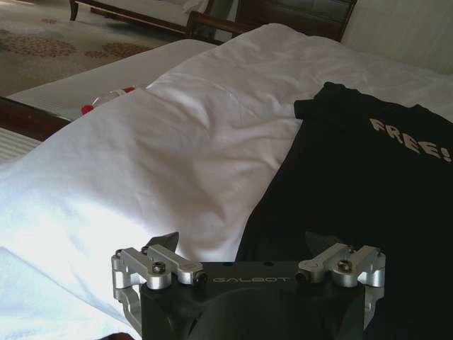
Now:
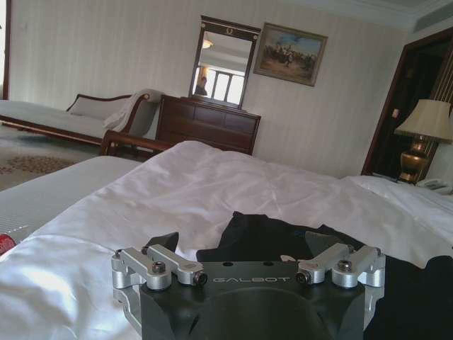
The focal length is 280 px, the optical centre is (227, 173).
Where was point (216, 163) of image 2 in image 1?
[304, 47]
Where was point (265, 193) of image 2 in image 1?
[355, 75]
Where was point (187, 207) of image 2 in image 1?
[280, 75]
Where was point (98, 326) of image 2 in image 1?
[224, 136]
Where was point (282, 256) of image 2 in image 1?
[371, 119]
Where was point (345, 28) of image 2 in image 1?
out of view
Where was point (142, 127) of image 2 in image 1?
[221, 13]
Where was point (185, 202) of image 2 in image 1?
[278, 71]
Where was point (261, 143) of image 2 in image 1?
[351, 35]
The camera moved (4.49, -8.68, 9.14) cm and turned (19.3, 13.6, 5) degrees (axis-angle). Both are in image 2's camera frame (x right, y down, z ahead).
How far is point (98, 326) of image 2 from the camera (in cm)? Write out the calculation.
Same point in image 1: (224, 136)
Lens distortion: small
Corrected for the turn = (224, 136) rotated by (-19.3, -13.6, -5) degrees = (156, 236)
Shift in y = 236 - 326 = -90 px
Pixels from centre = 236 - 173 = 63 px
Depth = (focal length * move down - pixels from centre * move ahead) / shift = (280 * (-8.68) - 63 * 9.14) / (-90) = (-2430.4 - 575.82) / (-90) = -3006.22 / (-90) = 33.4 cm
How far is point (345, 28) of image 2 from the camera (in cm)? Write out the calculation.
Same point in image 1: out of view, so can't triangulate
Estimated depth: about 336.5 cm
